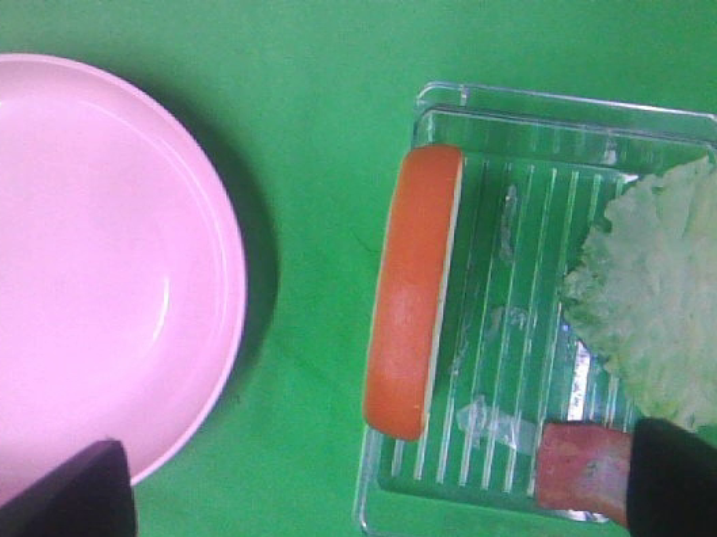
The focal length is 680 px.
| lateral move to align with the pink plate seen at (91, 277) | 5.1 in left |
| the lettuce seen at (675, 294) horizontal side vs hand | right |
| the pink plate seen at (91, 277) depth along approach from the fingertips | 8.4 in |
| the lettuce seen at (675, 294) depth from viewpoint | 11.4 in |
